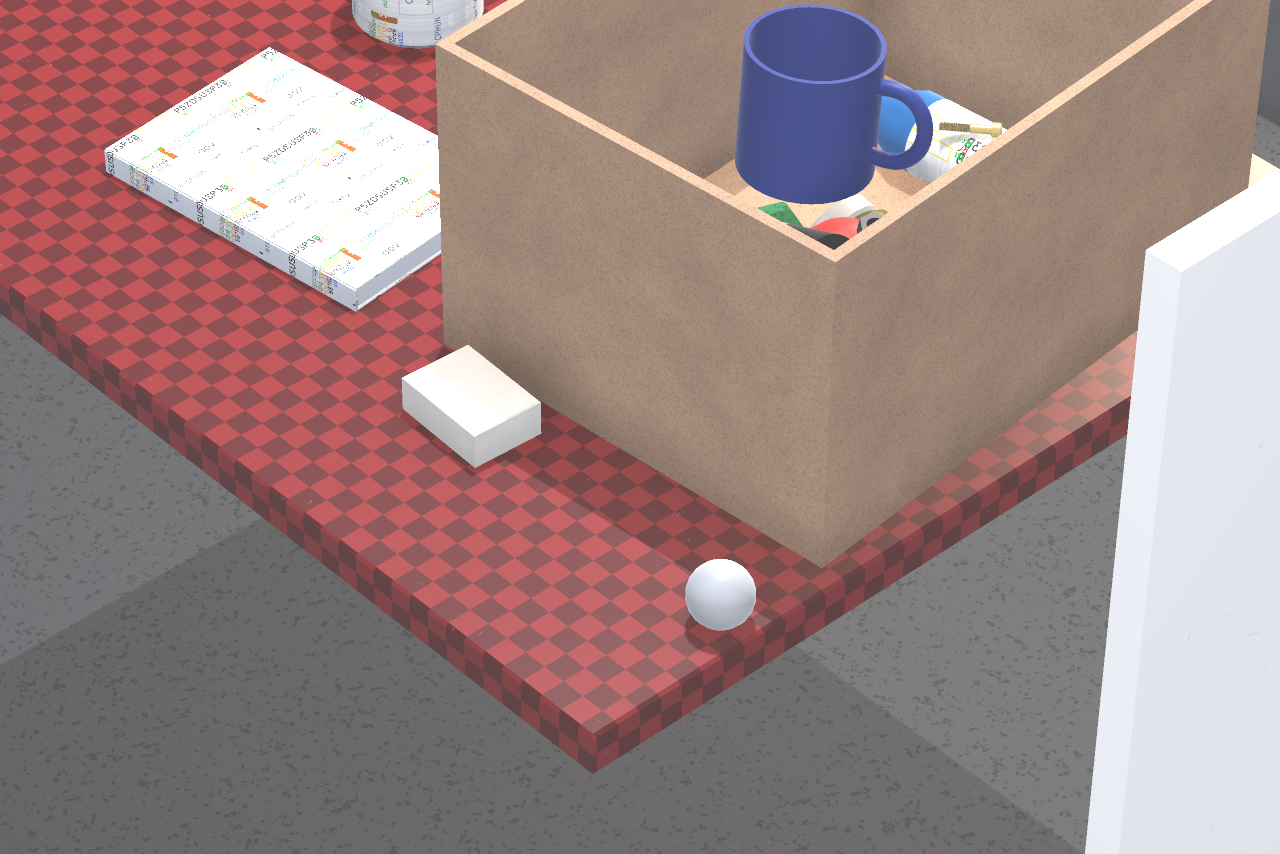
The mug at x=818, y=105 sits 2.6 metres from the camera.
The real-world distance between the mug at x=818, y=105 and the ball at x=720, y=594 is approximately 0.3 metres.
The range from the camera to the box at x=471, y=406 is 2.6 metres.
